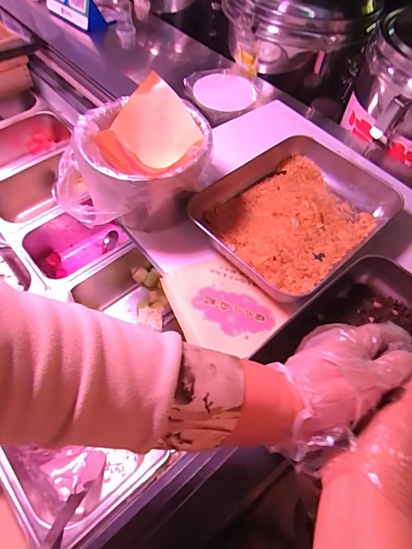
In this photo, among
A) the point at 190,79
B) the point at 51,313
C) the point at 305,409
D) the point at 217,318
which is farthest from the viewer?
the point at 190,79

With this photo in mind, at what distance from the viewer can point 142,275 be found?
2.372 feet

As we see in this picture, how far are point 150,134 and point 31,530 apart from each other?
0.513 m

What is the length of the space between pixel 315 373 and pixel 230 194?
30.4cm

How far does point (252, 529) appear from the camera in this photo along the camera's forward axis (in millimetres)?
467

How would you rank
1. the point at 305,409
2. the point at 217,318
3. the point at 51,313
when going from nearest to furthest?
1. the point at 51,313
2. the point at 305,409
3. the point at 217,318

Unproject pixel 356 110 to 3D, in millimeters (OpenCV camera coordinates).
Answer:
(282, -308, 677)

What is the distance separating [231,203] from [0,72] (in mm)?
702

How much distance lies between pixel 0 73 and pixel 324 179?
2.565 feet

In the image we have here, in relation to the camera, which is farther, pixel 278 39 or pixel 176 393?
pixel 278 39

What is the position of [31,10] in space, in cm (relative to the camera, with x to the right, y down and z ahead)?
(-41.4, -62.6, 84.0)

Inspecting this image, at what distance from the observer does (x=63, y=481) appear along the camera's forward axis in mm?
548

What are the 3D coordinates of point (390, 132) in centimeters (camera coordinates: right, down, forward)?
(30.8, -23.8, 60.3)

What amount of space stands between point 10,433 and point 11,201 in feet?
2.279

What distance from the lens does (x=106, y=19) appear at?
0.840 meters

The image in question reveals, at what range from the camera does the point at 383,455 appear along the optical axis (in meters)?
0.243

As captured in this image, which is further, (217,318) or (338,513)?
(217,318)

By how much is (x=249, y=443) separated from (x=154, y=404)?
8.6 cm

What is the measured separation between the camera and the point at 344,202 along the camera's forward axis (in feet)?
1.770

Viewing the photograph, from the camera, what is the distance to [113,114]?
1.555ft

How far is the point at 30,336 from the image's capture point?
0.677 feet

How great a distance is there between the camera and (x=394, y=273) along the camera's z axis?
44.4 centimetres

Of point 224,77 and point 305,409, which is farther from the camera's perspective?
point 224,77
